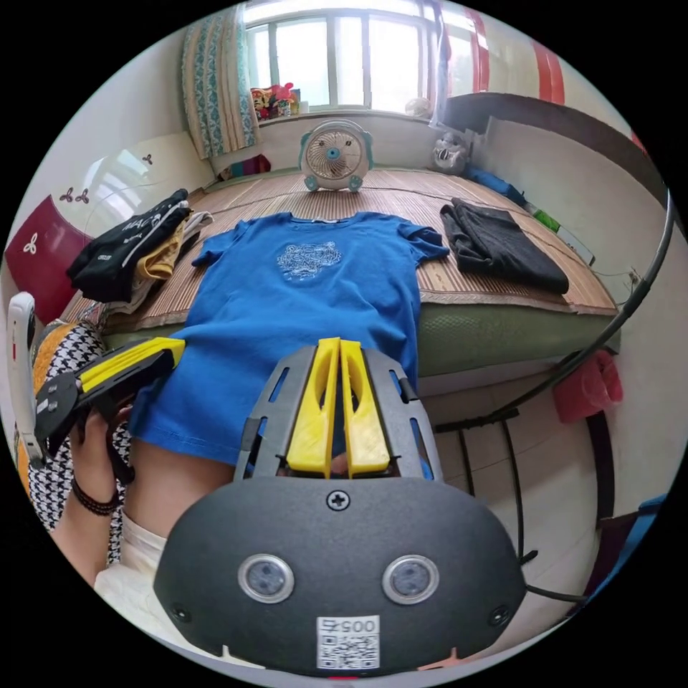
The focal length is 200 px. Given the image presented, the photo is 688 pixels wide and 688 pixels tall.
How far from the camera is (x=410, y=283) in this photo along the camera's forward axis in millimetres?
350

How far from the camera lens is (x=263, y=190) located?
0.890 meters

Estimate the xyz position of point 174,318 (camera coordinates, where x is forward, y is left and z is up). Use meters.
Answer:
(0.351, 0.388, 0.064)

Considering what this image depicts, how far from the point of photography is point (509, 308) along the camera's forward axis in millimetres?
337

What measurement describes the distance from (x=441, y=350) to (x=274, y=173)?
1.849m

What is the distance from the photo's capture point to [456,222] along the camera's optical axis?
48.7 centimetres

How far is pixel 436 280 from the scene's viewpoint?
38.2 cm

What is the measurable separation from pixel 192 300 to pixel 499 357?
2.344 ft

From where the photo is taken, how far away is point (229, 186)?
117.5 cm

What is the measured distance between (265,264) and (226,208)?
2.473 feet

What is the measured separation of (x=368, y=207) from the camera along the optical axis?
0.609 metres

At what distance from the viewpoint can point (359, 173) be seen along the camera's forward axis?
26.36 inches

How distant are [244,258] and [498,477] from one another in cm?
117.1

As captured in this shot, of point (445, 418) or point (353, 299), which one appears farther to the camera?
point (445, 418)

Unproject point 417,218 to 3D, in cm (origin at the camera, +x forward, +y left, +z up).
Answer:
(54.3, -22.9, 41.1)

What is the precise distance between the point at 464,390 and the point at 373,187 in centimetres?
105.3

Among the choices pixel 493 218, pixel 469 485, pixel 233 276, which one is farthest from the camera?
pixel 469 485

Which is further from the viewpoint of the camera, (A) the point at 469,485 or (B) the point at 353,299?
(A) the point at 469,485

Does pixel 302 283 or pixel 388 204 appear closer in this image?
pixel 302 283

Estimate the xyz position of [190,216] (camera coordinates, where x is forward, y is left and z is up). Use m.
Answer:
(0.474, 0.533, 0.447)

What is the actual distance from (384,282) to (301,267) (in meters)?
0.177

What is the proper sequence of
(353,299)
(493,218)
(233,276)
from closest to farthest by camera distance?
(353,299)
(233,276)
(493,218)

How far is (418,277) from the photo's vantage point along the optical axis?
1.252 ft
